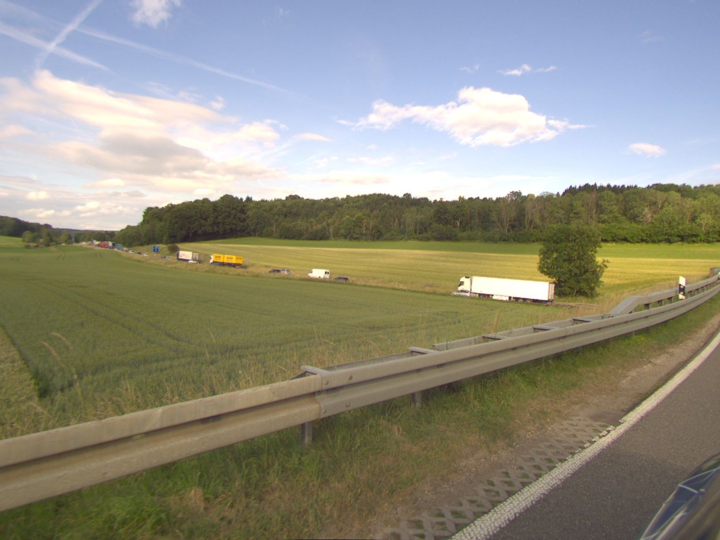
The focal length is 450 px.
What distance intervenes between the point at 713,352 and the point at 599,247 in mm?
81715

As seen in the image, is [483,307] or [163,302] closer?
[163,302]

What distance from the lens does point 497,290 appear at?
8011cm

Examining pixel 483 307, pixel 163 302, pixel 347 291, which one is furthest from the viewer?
pixel 347 291

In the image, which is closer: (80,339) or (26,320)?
(80,339)

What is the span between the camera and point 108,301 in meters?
43.1

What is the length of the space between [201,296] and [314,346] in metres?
31.4

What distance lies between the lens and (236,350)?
2779 cm

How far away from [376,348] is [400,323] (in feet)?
42.1

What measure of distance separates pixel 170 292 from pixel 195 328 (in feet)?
93.9

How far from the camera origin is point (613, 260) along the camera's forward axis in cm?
8048

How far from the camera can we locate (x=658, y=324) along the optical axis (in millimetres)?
10078

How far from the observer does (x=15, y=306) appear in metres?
37.2

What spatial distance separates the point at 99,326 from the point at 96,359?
987cm

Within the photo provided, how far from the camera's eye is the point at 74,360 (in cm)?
2211

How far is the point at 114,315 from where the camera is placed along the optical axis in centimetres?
3593

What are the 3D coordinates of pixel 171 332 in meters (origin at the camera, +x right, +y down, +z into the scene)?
(-13.51, 4.29, 31.36)

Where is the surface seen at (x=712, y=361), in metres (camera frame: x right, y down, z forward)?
(5.55, 1.39, 7.42)

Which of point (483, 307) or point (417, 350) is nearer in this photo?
point (417, 350)

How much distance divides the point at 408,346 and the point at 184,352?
1471 cm

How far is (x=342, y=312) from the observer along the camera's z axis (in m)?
49.2

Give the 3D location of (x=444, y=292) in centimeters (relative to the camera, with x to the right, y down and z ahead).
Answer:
(1443, 365, 7770)

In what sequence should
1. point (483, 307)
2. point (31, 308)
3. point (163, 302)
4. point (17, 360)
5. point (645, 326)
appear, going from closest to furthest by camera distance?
point (645, 326)
point (17, 360)
point (31, 308)
point (163, 302)
point (483, 307)
